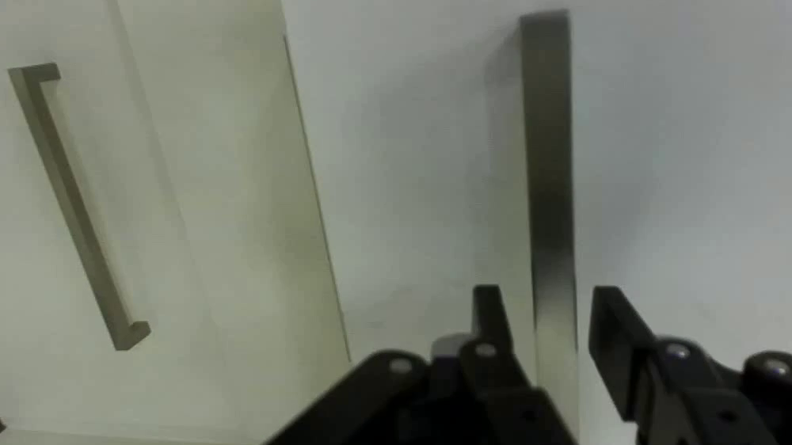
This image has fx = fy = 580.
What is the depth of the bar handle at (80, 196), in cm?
49.0
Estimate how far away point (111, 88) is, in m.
0.465
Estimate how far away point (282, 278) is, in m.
0.479
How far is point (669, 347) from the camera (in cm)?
12.8
